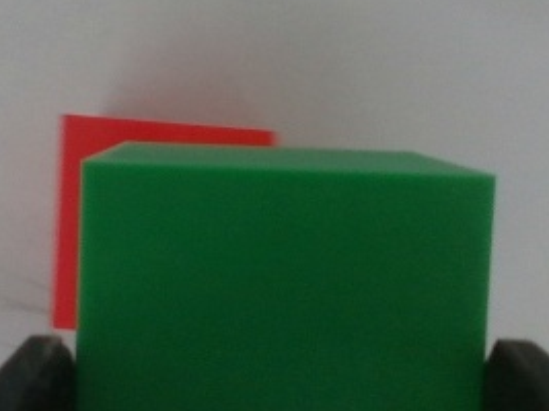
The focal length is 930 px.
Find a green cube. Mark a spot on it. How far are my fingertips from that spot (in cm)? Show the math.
Where the fingertips would meet: at (273, 406), depth ≈ 11.9 cm
Green cube: at (284, 333), depth ≈ 11.5 cm
Forward = object depth - fingertip depth = 11.5 - 11.9 = -0.4 cm
Right of the fingertips ≈ 0.1 cm
Down from the fingertips ≈ -1.0 cm
Total distance = √(forward² + right² + down²) = √((-0.4)² + 0.1² + (-1.0)²) = 1.1 cm
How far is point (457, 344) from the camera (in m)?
0.115
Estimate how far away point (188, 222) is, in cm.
11.4
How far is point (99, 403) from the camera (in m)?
0.114
